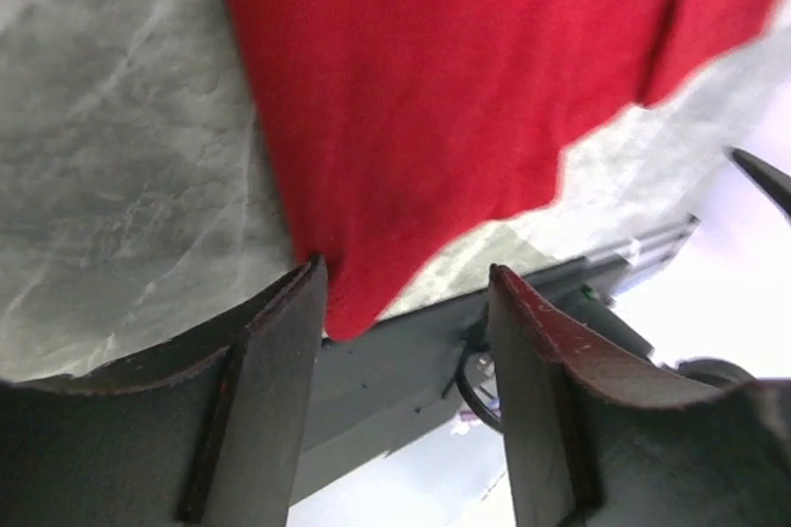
Lining my fingers up with the cloth at (443, 27) takes a sideways move of 0.9 cm to the right.
Looking through the camera, the cloth at (443, 27) is about 13.3 cm away.
